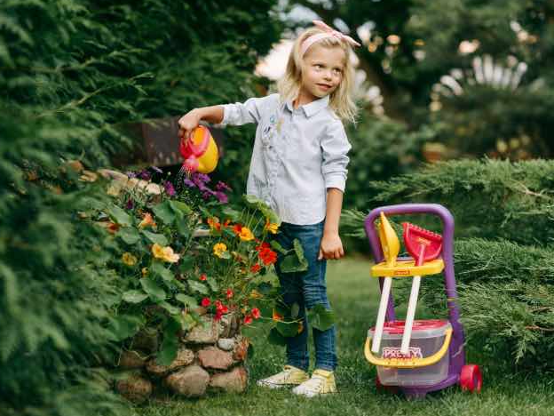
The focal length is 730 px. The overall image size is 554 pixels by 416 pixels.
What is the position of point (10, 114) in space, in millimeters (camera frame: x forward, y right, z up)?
(1916, -702, 246)

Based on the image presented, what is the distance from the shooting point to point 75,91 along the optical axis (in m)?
2.96

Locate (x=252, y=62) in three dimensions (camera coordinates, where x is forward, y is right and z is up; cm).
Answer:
(475, -16, 94)

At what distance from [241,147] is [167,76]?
697 millimetres

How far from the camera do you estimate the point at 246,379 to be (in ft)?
9.87

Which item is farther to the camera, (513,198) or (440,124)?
(440,124)

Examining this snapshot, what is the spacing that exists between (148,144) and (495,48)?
598 centimetres

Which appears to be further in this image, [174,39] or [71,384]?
[174,39]

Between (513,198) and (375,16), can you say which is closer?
(513,198)

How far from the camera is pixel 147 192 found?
306 centimetres

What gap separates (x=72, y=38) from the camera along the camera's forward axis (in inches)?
104

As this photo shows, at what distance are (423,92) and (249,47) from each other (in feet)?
25.4

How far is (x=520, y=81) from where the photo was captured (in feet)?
29.5

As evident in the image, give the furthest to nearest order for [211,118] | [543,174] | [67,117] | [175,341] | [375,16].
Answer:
1. [375,16]
2. [543,174]
3. [211,118]
4. [175,341]
5. [67,117]

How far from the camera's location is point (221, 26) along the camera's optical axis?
15.1ft

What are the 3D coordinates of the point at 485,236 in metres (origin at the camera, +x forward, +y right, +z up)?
(4.03, 1.13, -0.16)

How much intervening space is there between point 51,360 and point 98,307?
248 millimetres

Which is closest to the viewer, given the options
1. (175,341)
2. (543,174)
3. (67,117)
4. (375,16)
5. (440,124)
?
(67,117)

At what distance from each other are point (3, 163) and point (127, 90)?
2342mm

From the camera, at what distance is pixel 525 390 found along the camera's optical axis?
9.71 ft

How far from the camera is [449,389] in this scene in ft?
9.60

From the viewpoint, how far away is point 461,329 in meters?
2.96

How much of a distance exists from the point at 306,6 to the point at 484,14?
417 cm
